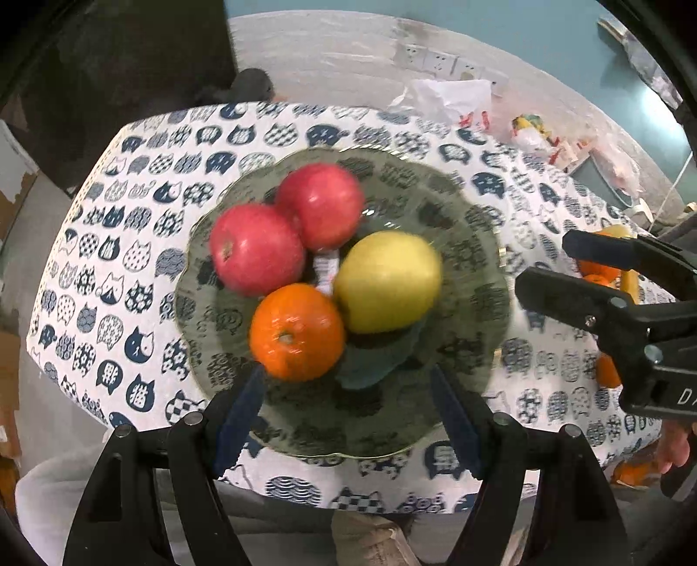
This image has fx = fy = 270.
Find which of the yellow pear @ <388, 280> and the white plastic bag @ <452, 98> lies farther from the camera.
white plastic bag
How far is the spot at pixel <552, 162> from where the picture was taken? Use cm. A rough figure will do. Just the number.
50
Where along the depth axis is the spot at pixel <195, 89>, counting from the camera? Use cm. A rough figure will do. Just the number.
47
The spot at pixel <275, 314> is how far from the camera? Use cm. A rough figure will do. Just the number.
16
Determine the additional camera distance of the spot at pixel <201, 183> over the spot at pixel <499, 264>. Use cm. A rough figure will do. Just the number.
8
